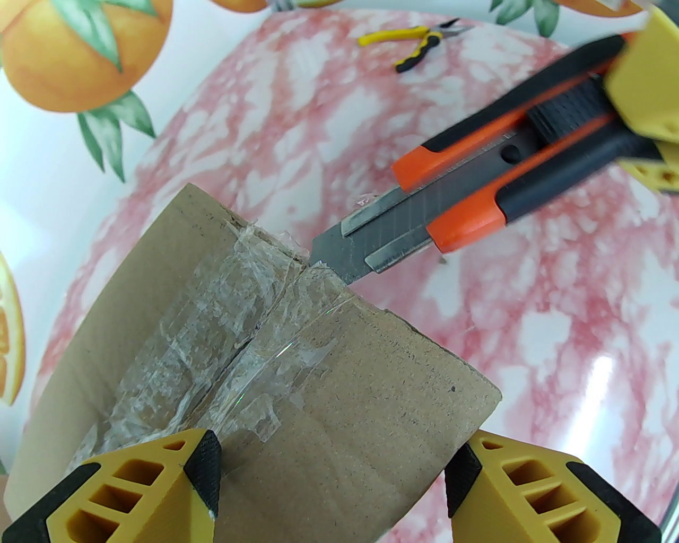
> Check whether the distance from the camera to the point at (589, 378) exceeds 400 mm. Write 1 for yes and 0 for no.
0
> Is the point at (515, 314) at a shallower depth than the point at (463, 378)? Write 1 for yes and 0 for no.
0
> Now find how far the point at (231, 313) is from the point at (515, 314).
around 210 mm
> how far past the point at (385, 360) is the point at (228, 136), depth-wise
around 299 mm
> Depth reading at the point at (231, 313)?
around 104 mm
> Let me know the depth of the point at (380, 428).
around 79 mm
